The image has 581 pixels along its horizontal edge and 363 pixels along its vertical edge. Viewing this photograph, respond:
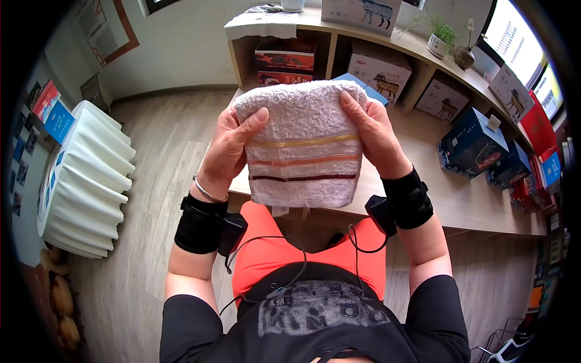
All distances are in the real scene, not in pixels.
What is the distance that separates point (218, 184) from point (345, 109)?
7.55 inches

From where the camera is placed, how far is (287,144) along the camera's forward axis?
0.223 metres

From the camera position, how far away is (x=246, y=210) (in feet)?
2.140

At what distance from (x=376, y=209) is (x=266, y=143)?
0.600 feet

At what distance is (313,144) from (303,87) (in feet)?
0.239

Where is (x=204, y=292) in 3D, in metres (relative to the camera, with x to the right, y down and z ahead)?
(-0.141, 0.173, 0.238)

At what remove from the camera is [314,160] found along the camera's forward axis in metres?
0.246

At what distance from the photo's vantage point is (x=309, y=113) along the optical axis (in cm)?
20.8

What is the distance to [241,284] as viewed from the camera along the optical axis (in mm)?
445

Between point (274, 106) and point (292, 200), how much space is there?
13.7cm

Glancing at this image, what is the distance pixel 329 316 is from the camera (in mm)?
213

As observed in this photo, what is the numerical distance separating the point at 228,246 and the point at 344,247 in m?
0.414

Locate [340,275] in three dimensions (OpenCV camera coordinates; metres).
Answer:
(0.121, 0.228, 0.423)

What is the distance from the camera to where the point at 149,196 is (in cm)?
114.4

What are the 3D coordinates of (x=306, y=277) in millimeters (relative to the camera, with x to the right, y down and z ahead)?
(31, 211, 389)

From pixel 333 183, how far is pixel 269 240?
1.134 feet

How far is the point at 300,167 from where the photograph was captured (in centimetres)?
24.8

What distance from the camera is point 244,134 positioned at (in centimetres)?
19.6
